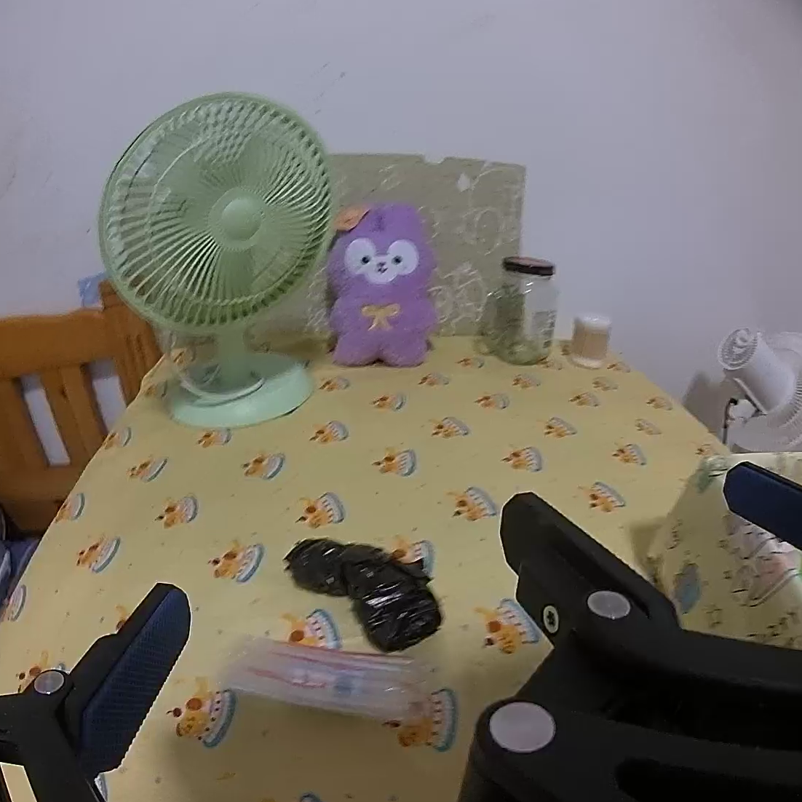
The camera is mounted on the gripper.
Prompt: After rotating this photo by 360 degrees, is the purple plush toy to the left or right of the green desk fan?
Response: Right

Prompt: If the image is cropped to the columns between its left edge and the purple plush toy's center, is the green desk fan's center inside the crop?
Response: Yes

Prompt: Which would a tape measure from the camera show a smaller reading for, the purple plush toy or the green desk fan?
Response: The green desk fan

